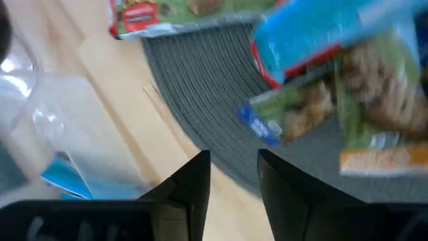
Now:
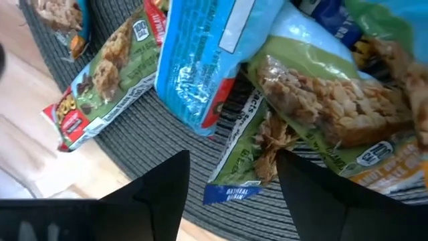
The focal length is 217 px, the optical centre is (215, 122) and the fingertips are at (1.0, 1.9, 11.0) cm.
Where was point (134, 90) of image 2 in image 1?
[224, 19]
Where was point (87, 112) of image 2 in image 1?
[163, 12]
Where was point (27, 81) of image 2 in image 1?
out of view
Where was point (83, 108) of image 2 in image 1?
[164, 6]
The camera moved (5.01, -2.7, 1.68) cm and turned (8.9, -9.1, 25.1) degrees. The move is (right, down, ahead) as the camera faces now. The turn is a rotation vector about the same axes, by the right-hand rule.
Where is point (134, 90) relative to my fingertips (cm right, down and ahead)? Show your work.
Same point in image 1: (224, 19)
Lens distortion: small
Without the rotation = (224, 19) rotated by (-8.9, 9.1, -25.1) degrees = (221, 55)
Parallax in x = 221 - 134 = 87 px
Pixels from centre = 221 - 215 = 6 px
Depth = (focal length · move right - pixels from centre · move ahead) / parallax = (217 · 5.01 - 6 · 1.68) / 87 = (1087.17 - 10.08) / 87 = 1077.09 / 87 = 12.4 cm
Right of the camera = (x - centre x) · depth / focal length = (134 - 215) · 12.4 / 217 = -4.6 cm
Down from the camera = (y - centre y) · depth / focal length = (90 - 122) · 12.4 / 217 = -1.8 cm
From the fingertips = (right, down, depth) - fingertips = (-4.6, -1.8, 12.4) - (1.0, 1.9, 11.0) = (-5.6, -3.7, 1.4) cm
Between the fingers? no
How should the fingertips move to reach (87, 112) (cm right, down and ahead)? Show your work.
Same point in image 1: (163, 12)
Lens distortion: small
Without the rotation = (163, 12) rotated by (-8.9, 9.1, -25.1) degrees = (168, 76)
Parallax in x = 168 - 87 = 81 px
Pixels from centre = 168 - 215 = -47 px
Depth = (focal length · move right - pixels from centre · move ahead) / parallax = (217 · 5.01 - (-47) · 1.68) / 81 = (1087.17 - (-78.96)) / 81 = 1166.13 / 81 = 14.4 cm
Right of the camera = (x - centre x) · depth / focal length = (87 - 215) · 14.4 / 217 = -8.5 cm
Down from the camera = (y - centre y) · depth / focal length = (112 - 122) · 14.4 / 217 = -0.7 cm
From the fingertips = (right, down, depth) - fingertips = (-8.5, -0.7, 14.4) - (1.0, 1.9, 11.0) = (-9.5, -2.6, 3.4) cm
Between the fingers? no
